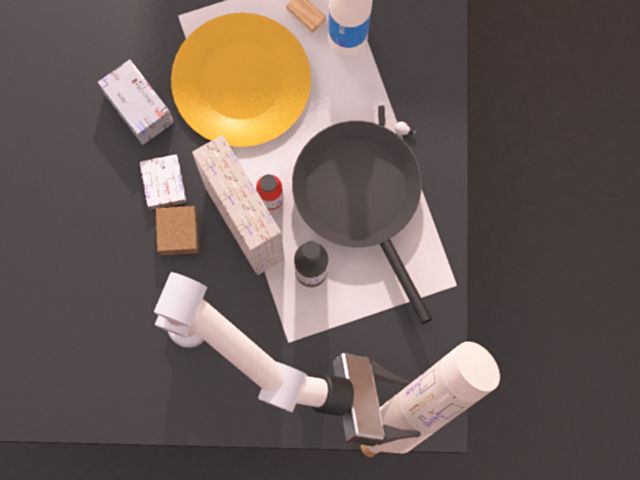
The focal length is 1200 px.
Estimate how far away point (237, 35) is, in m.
2.304
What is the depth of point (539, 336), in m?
2.971
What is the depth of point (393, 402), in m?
2.018
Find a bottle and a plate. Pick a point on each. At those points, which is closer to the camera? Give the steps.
Bottle: at (438, 396), depth ≈ 193.0 cm
Plate: at (241, 79), depth ≈ 229.2 cm
Compare the depths: 193.0 < 229.2
Closer to the camera: bottle
